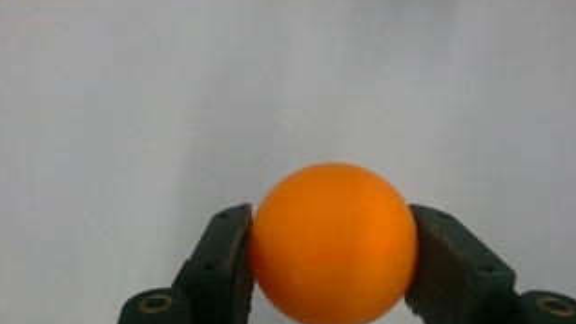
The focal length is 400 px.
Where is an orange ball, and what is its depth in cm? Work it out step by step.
Pixel: (334, 246)
Opposite edges: (250, 246), (416, 246)
Apparent span = 416 - 250 = 166 px
Physical span ~ 3.4 cm
Distance from the camera = focal length * physical span / apparent span = 400 * 3.4 / 166 = 8.2 cm
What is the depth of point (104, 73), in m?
0.327
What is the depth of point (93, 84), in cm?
32.7
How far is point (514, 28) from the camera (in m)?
0.265
